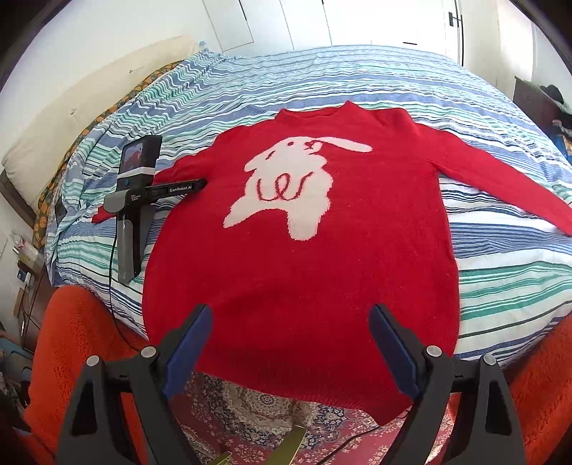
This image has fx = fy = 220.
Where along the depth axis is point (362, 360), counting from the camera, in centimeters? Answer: Point (362, 360) lies at roughly 13.8 cm from the camera.
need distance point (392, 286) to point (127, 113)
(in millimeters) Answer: From point (392, 286) to point (127, 113) it is 1072 mm.
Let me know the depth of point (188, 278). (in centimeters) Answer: The range from the camera to point (188, 278) is 21.7 cm.
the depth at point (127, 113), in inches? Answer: Point (127, 113) appears at a camera distance of 24.1 in.
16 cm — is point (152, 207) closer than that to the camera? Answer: no
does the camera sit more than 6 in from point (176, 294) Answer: yes
